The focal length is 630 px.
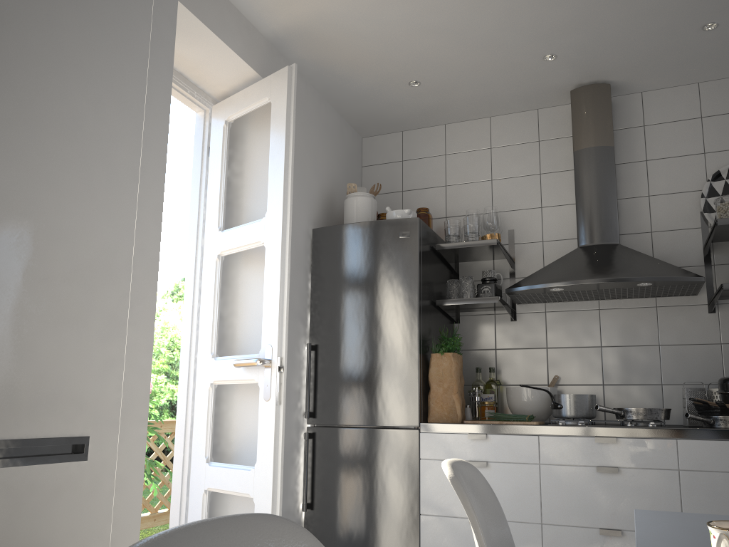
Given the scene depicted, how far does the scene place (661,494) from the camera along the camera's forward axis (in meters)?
2.43

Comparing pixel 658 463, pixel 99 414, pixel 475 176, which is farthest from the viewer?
pixel 475 176

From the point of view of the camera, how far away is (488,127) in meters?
3.65

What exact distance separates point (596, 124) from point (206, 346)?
2201mm

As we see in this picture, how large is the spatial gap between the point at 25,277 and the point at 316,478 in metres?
2.12

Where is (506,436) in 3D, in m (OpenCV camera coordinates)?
(0.60, 0.59, 2.69)

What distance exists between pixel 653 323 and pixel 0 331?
2932 millimetres

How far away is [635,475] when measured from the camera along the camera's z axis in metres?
2.47

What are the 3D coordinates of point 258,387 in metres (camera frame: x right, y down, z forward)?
(-0.46, 0.39, 2.75)

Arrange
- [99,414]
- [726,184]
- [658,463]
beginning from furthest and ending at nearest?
[726,184], [658,463], [99,414]

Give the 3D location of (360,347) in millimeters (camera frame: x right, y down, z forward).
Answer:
(-19, 232, 2985)

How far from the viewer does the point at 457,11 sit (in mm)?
2696

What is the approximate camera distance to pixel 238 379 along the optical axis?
258 centimetres

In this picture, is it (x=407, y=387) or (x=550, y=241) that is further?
(x=550, y=241)

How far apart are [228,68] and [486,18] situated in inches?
45.3

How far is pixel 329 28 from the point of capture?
283 cm

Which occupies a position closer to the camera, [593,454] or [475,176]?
[593,454]

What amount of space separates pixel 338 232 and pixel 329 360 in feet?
2.08

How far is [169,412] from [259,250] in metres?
9.54

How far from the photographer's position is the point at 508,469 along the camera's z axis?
2662 mm

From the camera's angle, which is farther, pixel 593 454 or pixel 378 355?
pixel 378 355

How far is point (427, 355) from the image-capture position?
3.01m

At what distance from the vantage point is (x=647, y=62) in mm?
3070
